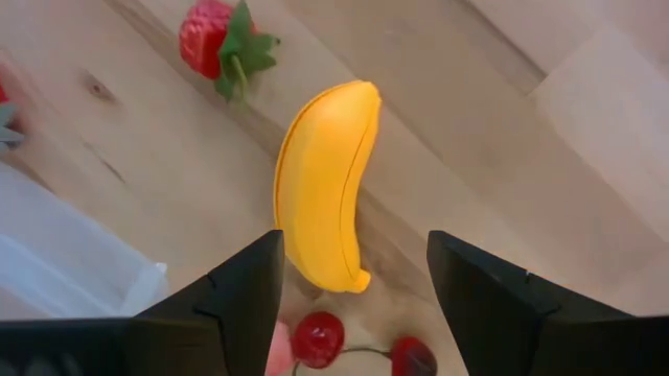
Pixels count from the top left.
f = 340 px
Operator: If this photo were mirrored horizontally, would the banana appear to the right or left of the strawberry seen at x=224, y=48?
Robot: left
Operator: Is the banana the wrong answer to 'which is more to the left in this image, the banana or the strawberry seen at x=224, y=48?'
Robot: yes
